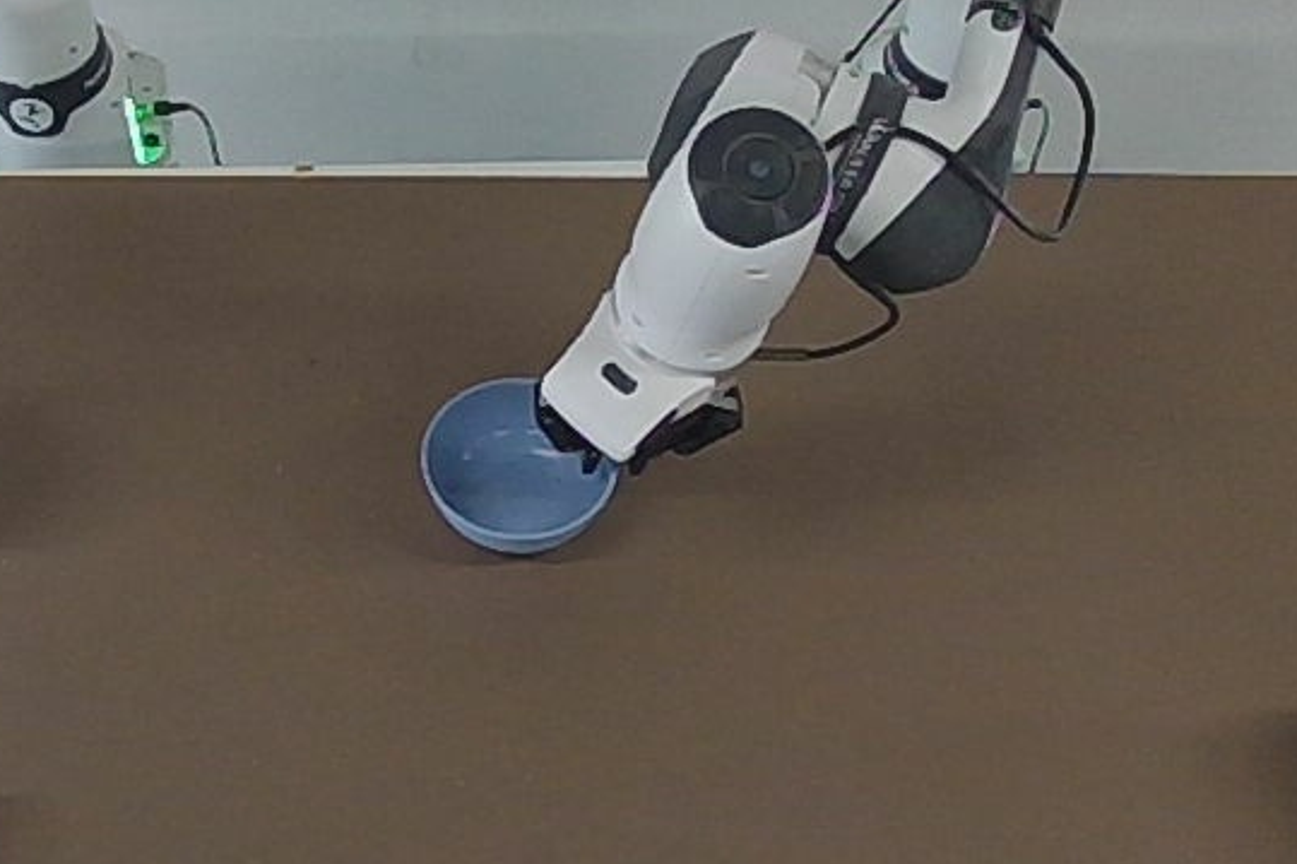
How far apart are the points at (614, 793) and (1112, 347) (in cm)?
54.7
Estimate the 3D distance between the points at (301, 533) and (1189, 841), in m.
0.611
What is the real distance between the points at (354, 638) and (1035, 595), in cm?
46.8
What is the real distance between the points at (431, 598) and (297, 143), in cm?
117.6
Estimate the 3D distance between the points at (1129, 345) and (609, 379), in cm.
55.1
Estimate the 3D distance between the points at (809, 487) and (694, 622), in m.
0.146
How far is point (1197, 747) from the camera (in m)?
0.954
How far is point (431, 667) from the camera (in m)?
0.978
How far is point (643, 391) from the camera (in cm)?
80.6
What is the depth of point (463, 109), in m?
2.003
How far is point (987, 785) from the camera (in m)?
0.941
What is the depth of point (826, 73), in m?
0.770
